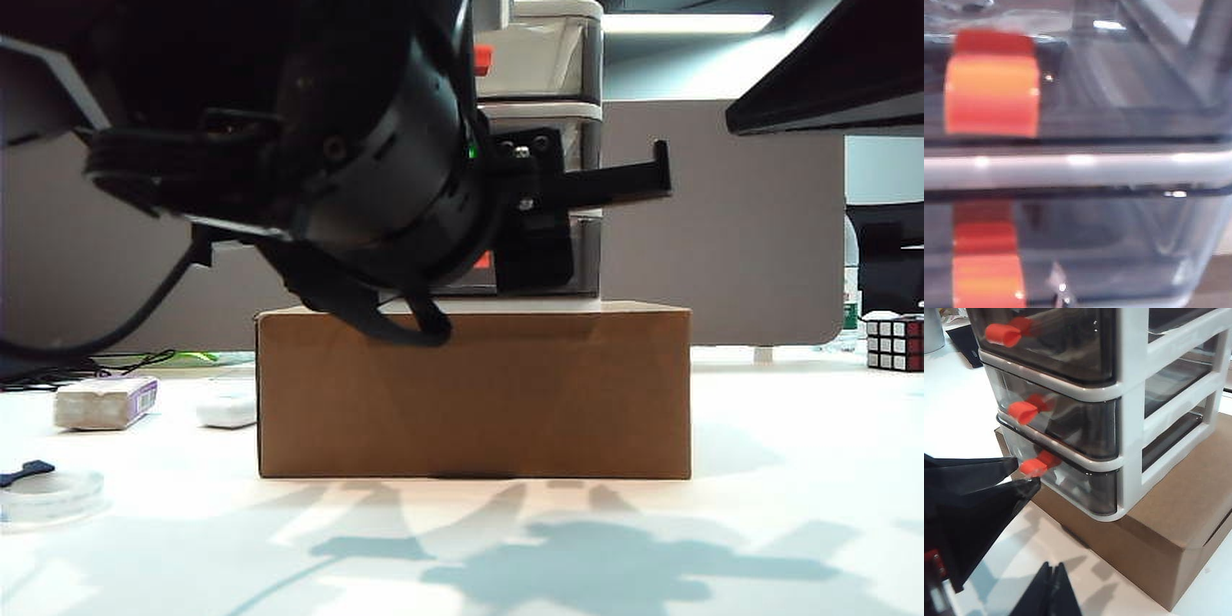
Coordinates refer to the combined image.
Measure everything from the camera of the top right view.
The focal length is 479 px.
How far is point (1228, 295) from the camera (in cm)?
17.1
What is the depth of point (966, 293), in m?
0.112
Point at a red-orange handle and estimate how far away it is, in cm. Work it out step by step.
Position in the image: (986, 291)
Edge pixels: (952, 268), (1022, 264)
Size in the image = √((1022 - 952)² + (268 - 264)²) = 70 px
Real size ≈ 1.7 cm
Distance from the camera = focal length · real size / size in the image = 479 · 1.7 / 70 = 11.6 cm
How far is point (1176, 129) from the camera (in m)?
0.117
